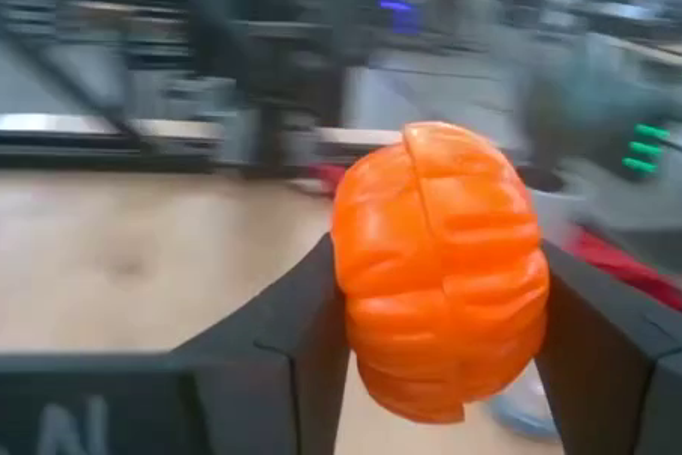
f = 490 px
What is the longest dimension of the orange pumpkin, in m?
approx. 0.051 m
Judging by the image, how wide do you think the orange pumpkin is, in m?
approx. 0.034 m
